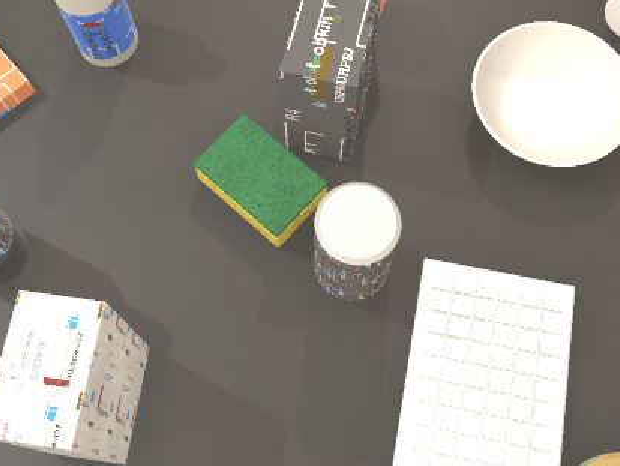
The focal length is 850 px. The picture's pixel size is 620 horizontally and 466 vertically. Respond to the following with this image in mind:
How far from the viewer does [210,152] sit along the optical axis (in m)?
0.757

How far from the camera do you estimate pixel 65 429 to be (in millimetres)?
555

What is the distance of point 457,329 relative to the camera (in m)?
0.727

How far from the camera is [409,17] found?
0.840 meters

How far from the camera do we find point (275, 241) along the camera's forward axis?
75.2 cm

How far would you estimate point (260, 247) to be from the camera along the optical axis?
0.768 meters
